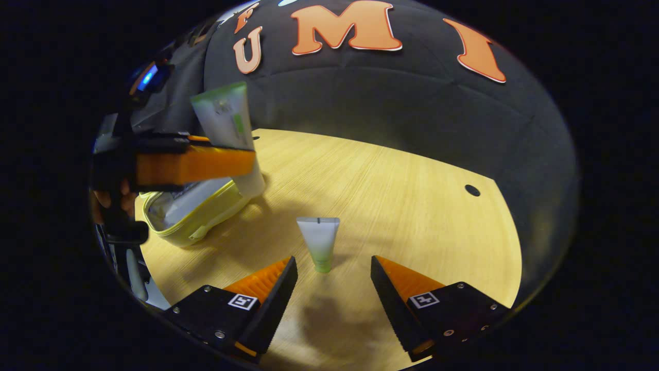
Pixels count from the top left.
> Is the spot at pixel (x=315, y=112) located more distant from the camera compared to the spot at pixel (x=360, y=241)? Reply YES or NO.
YES
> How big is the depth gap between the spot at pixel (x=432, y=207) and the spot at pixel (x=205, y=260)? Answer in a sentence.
Compared with the spot at pixel (x=205, y=260), the spot at pixel (x=432, y=207) is farther from the lens by 8.8 cm.
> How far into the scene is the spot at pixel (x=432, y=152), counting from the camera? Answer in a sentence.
The range from the camera to the spot at pixel (x=432, y=152) is 46.7 cm.
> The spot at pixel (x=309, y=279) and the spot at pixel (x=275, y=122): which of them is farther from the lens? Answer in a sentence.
Ranking the spot at pixel (x=309, y=279) and the spot at pixel (x=275, y=122) by depth, the farther comes out as the spot at pixel (x=275, y=122).
